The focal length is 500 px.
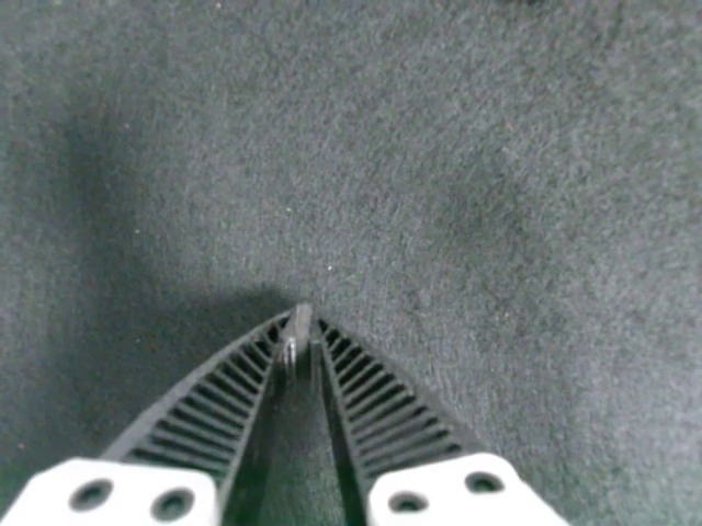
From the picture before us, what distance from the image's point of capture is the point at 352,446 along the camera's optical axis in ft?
0.281

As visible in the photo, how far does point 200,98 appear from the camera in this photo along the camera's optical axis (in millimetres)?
145

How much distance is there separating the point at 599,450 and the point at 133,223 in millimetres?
141

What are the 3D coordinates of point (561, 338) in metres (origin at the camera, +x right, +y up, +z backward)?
(0.056, -0.021, -0.127)

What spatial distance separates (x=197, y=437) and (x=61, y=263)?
0.307 feet

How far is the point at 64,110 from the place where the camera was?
153 millimetres

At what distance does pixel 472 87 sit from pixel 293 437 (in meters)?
0.106

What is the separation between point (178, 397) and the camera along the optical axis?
0.093 metres

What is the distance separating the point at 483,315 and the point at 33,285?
0.134 metres

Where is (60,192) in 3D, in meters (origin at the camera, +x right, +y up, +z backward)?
(-0.085, 0.020, -0.153)

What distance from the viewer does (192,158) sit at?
0.476 ft

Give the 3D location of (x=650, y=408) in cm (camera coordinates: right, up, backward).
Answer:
(7.6, -3.7, -12.3)

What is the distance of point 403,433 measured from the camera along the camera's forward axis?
88 millimetres

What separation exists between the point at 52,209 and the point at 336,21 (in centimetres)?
10.2

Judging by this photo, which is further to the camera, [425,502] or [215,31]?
[215,31]

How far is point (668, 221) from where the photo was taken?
12.3 cm

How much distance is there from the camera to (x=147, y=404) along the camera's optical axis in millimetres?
145

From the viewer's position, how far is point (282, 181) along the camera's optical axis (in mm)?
140

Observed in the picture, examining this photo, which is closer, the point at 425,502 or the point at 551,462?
the point at 425,502

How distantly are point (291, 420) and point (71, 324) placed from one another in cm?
7.3
